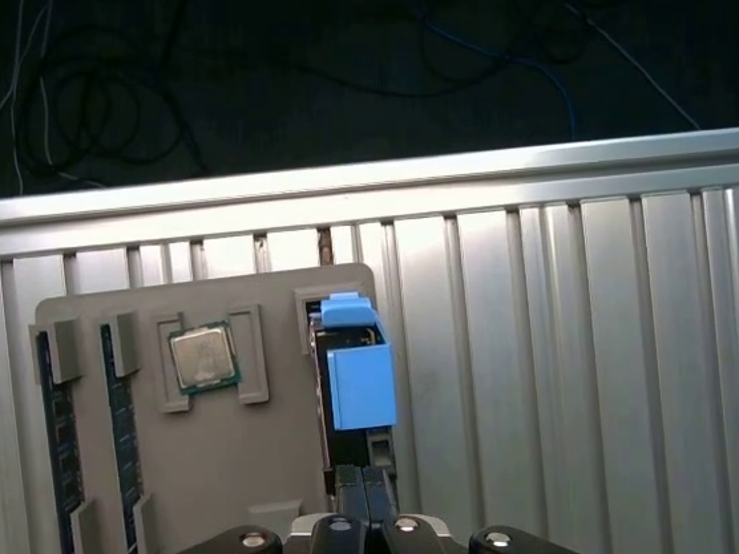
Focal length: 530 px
* **the processor chip grip opening:** 3.4 centimeters
